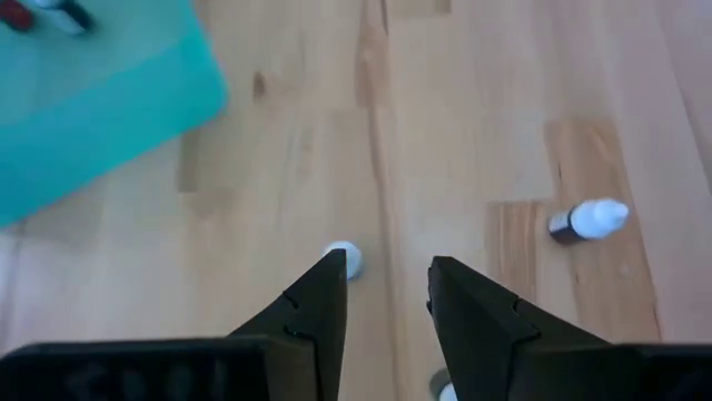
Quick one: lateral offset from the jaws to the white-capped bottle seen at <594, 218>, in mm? 98 mm right
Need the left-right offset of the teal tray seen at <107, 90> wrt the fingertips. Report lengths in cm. 12.3 cm left
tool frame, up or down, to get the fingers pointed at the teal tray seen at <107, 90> Up
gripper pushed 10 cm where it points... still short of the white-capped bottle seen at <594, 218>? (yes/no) No
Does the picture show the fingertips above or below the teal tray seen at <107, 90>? Below
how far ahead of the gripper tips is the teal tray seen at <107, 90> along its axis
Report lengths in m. 0.070 m
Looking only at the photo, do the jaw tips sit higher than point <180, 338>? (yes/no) Yes
